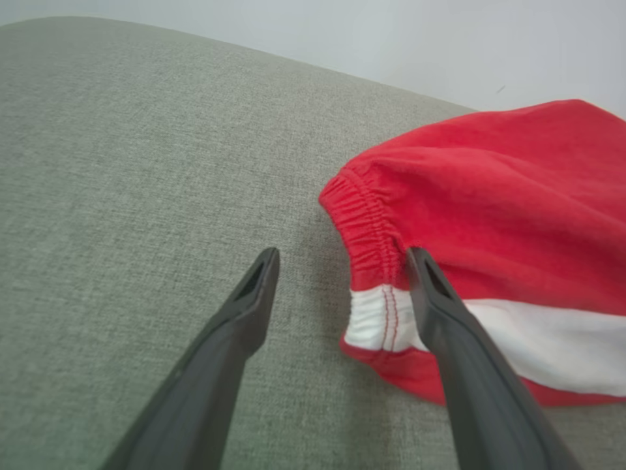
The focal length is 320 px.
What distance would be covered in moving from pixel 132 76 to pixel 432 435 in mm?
259

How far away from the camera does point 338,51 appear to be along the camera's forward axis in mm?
468

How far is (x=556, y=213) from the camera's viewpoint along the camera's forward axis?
0.365 feet

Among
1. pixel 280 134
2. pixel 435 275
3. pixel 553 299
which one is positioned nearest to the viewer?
pixel 435 275

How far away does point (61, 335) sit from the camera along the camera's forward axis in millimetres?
103

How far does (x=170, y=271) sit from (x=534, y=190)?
139mm

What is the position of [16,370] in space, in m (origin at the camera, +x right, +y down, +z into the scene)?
(-0.087, 0.040, 0.096)

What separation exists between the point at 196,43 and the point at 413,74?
335mm

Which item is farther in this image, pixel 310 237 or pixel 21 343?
pixel 310 237

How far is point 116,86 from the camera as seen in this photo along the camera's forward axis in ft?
0.66

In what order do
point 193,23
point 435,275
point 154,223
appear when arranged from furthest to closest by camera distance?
1. point 193,23
2. point 154,223
3. point 435,275

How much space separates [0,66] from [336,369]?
0.28 m

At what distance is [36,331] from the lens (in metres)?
0.10

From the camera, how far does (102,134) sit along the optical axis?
16.6 centimetres

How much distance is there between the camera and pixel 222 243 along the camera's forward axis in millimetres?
133

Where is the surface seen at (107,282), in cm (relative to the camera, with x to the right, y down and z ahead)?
(-7.2, 1.7, 11.6)

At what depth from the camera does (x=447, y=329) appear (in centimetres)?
7.1

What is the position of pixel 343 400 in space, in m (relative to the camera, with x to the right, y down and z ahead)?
(0.010, 0.054, 0.105)

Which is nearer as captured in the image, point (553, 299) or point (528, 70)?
point (553, 299)

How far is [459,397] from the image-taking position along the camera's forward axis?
0.206 feet

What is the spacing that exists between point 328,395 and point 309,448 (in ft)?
0.05

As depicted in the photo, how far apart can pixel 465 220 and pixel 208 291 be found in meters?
0.10

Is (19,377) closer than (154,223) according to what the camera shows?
Yes
